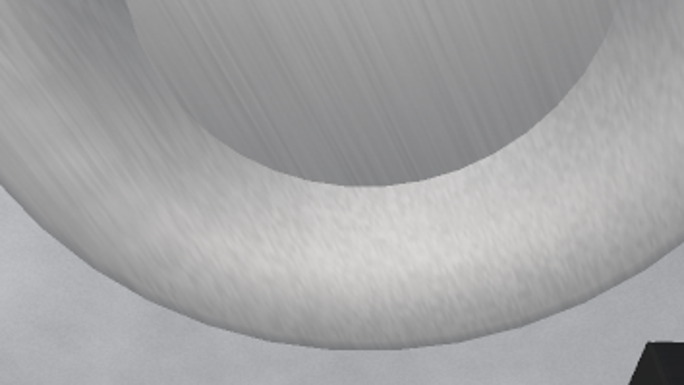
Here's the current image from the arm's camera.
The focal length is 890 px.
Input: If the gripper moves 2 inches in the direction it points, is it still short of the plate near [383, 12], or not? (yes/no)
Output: yes
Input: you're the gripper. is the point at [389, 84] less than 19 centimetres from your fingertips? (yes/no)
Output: yes
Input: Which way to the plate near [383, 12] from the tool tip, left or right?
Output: right
